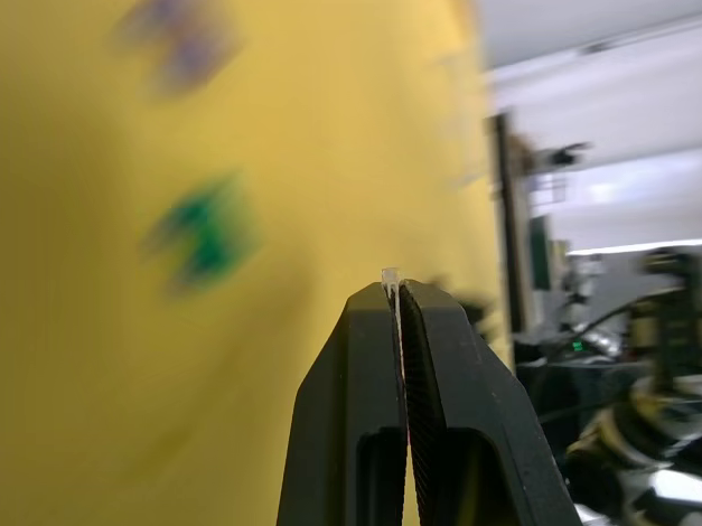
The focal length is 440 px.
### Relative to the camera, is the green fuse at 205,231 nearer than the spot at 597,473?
yes

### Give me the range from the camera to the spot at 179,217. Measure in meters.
Depth: 0.108 meters.

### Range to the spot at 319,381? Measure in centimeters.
6.7 centimeters.

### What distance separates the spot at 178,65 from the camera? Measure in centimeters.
Maybe 11.5 centimeters.

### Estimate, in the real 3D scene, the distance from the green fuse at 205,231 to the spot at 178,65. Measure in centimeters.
I get 4.5 centimeters.

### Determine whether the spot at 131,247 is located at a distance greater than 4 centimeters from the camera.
yes

